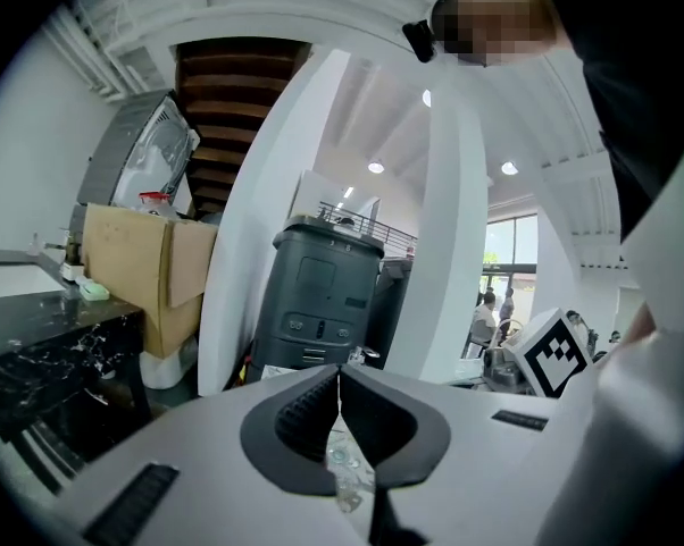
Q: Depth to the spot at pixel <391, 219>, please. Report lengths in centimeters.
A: 536.7 centimeters
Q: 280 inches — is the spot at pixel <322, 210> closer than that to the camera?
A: Yes
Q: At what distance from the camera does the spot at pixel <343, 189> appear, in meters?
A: 5.022 meters
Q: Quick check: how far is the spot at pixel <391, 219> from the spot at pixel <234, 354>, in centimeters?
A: 551.8 centimeters
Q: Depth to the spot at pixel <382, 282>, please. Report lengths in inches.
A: 46.4 inches
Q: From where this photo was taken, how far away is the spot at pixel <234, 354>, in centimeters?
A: 80.9 centimeters
